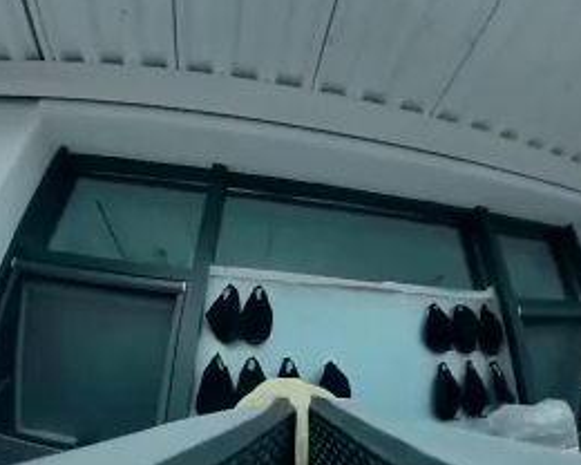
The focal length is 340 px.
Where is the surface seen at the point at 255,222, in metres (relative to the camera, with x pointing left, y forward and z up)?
(0.198, 1.910, 0.058)

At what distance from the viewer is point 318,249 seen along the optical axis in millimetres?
1883

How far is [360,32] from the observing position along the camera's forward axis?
1.462 metres

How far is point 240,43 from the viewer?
5.034ft

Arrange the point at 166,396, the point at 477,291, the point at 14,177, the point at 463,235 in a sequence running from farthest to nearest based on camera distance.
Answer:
1. the point at 463,235
2. the point at 477,291
3. the point at 14,177
4. the point at 166,396

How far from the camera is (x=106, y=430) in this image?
130.7cm

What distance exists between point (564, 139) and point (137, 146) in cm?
272.3

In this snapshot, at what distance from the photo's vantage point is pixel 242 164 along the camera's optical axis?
1.839m

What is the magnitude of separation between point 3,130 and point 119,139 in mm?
623

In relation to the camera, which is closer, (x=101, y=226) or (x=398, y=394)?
(x=398, y=394)

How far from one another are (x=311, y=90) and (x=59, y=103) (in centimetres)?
136.9

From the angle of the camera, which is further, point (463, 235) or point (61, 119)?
point (463, 235)

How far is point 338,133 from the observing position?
1741 millimetres

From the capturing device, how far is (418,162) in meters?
1.787

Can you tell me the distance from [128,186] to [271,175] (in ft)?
2.781

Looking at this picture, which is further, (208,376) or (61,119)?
(61,119)

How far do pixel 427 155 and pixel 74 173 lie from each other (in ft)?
6.801

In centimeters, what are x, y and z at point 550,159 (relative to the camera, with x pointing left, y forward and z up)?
(-182.1, 197.8, 51.2)

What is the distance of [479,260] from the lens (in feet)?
6.475

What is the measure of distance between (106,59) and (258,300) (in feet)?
4.957

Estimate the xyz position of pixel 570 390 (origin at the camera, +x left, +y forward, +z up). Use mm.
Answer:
(-1708, 1586, -971)

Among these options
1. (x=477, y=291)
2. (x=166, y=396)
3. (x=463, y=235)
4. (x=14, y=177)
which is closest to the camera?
(x=166, y=396)

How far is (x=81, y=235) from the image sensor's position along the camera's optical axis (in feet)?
5.519
